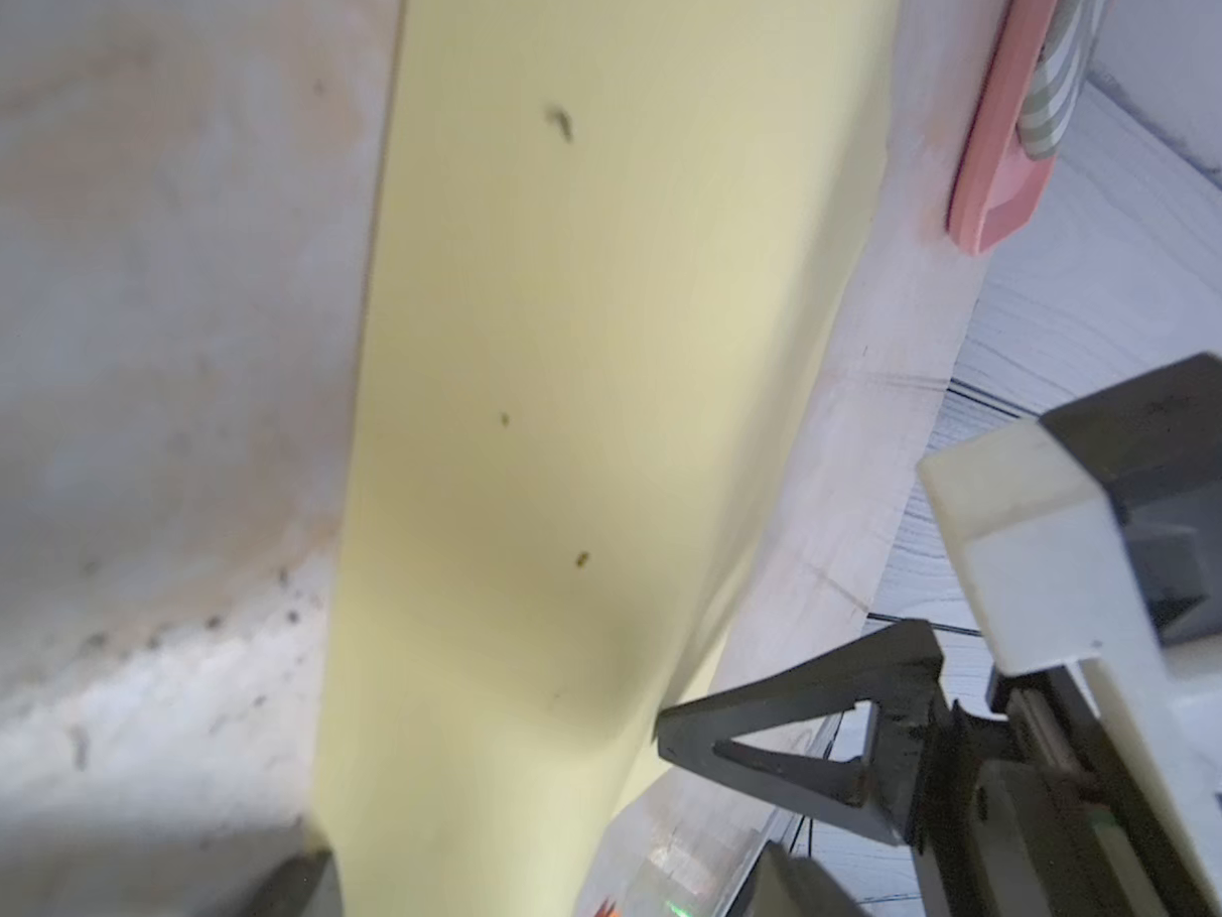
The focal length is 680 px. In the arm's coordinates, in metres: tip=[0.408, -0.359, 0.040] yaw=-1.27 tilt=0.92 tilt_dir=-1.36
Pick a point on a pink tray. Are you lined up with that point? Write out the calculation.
Pink tray: pixel (1004, 111)
Spot straight below the gripper: (420, 787)
Error right in the image ≈ 0.301 m
Error up in the image ≈ 0.075 m
Image right, in the arm's axes = (cos(yaw), sin(yaw)) = (cos(-1.27), sin(-1.27)) = (0.296, -0.955)
Image up, in the arm's axes = (-sin(yaw), cos(yaw)) = (0.955, 0.296)
Move = error right · image right + error up · image up = 0.301 · (0.296, -0.955) + 0.075 · (0.955, 0.296) = (0.161, -0.265) m
New position = tip + move = (0.408, -0.359) + (0.161, -0.265) = (0.569, -0.624) m
Distance to move = √(0.161² + (-0.265)²) = 0.310 m
Lined up (within 0.02 m)? 0.310 ≥ 0.02, so no
